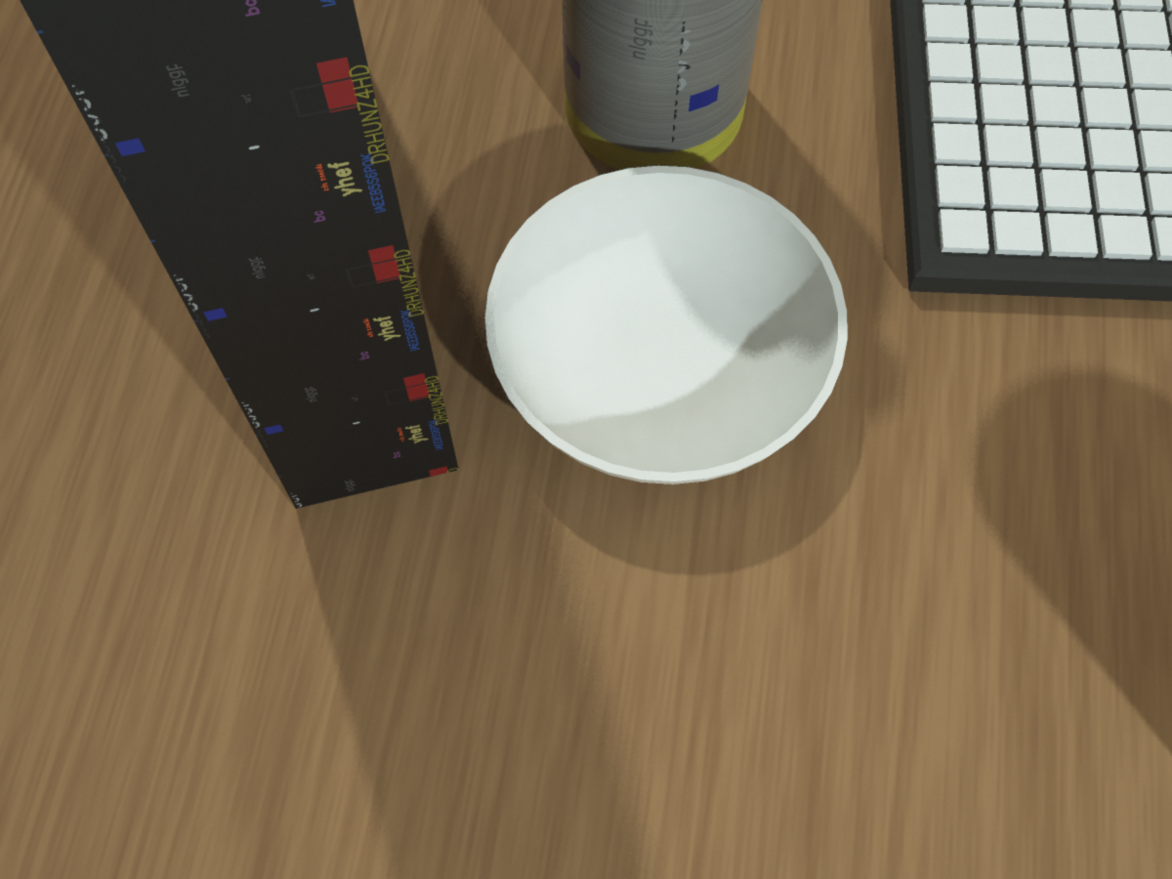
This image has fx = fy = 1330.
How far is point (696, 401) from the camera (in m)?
0.459
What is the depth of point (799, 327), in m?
0.459
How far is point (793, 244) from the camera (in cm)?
46.0
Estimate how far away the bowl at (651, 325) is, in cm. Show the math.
Actual size ~ 11.9 cm
Endpoints: (485, 325), (846, 325)
Size in the image = 846 - 485 = 361 px
Distance = focal length * actual size / size in the image = 1330 * 11.9 / 361 = 43.8 cm
